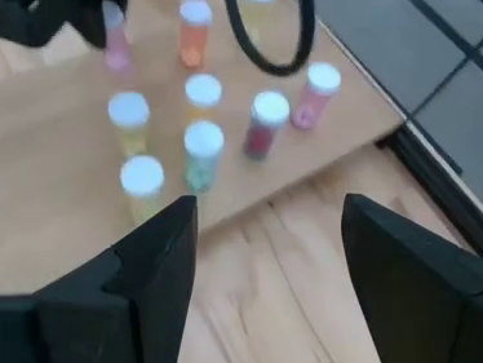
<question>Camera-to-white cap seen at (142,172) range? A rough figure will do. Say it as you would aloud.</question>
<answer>Twenty-six centimetres.</answer>
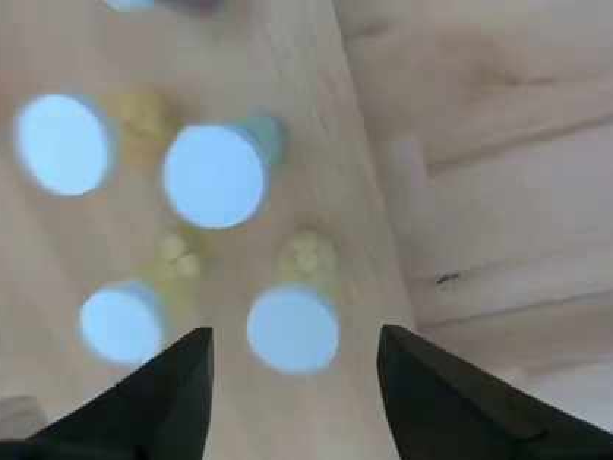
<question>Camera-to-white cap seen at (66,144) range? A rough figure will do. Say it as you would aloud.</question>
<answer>Twelve centimetres.</answer>
